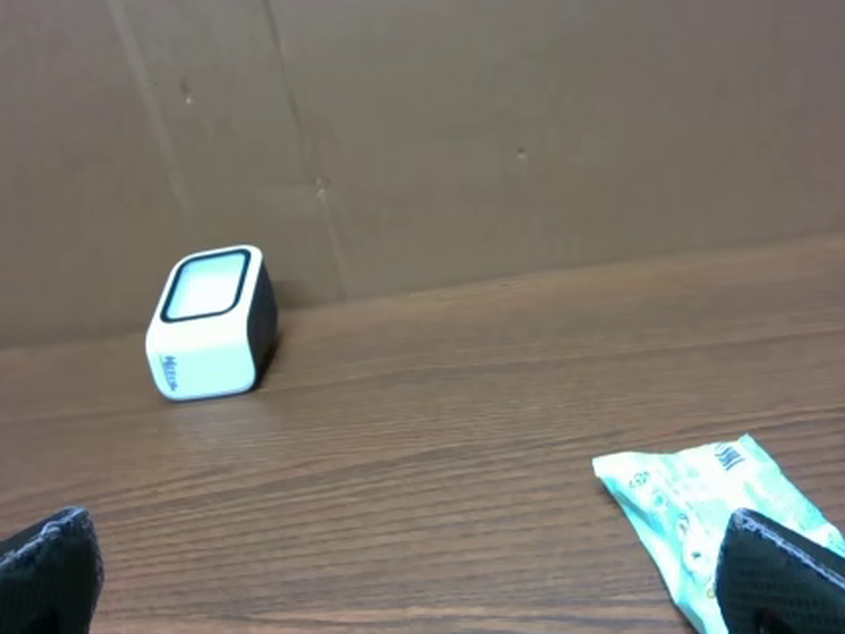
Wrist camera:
**Does the white barcode scanner miss out on being the more distant of it and the teal packet @ x=680, y=490 from the lens? Answer in JSON.**
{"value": "no"}

**The white barcode scanner lands on which side, right or left, if the image is flipped side-to-side? Answer in JSON.**
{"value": "right"}

**Suppose the robot spins its wrist half a turn around the camera's viewing axis. Would the teal packet @ x=680, y=490 then appear right or left of the white barcode scanner? Answer in JSON.**
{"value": "left"}

**Drag the teal packet @ x=680, y=490 horizontally toward the nearest side edge of the frame. Which of its sides is at the front, right or left? Answer in JSON.**
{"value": "right"}

**If you scatter-plot the objects' pixel coordinates on matplotlib's default y-up axes without inverting them, which of the teal packet @ x=680, y=490 or the white barcode scanner is plotted higher? Answer in JSON.**
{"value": "the teal packet"}

**When painting this scene from back to front, would the teal packet @ x=680, y=490 be painted after the white barcode scanner? Answer in JSON.**
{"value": "yes"}

